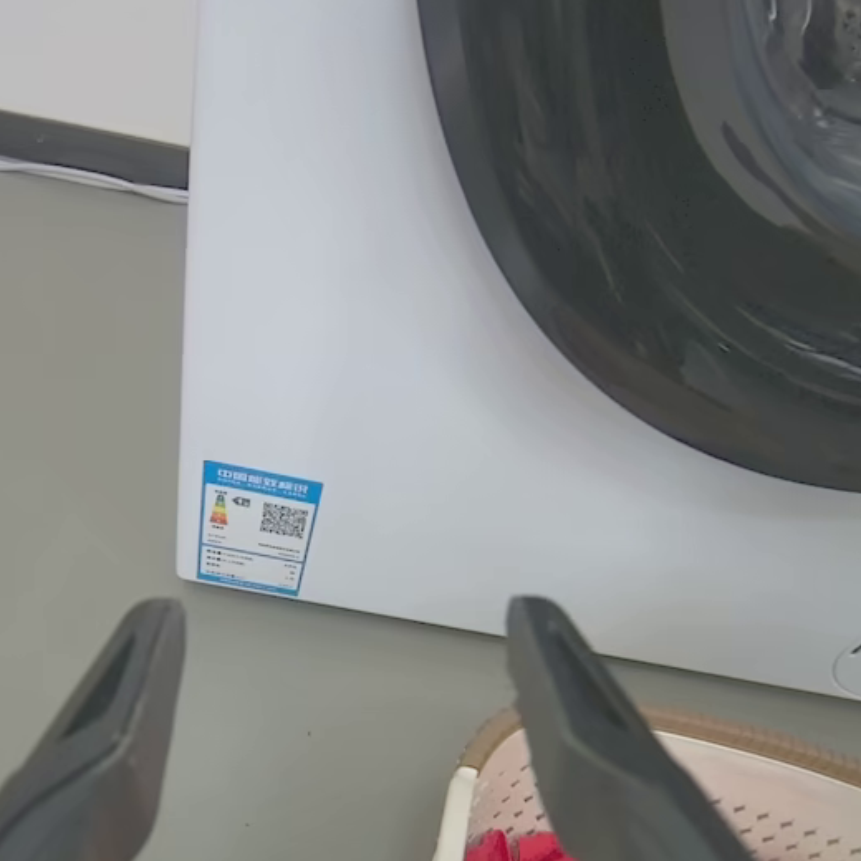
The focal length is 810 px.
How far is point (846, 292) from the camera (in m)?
0.310
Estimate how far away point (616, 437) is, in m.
0.386
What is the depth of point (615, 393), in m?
0.338
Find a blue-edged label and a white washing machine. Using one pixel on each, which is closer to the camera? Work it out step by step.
Blue-edged label: at (254, 504), depth: about 45.1 cm
White washing machine: at (798, 297), depth: about 31.0 cm
Compare the depths: 31.0 < 45.1
Closer to the camera: white washing machine
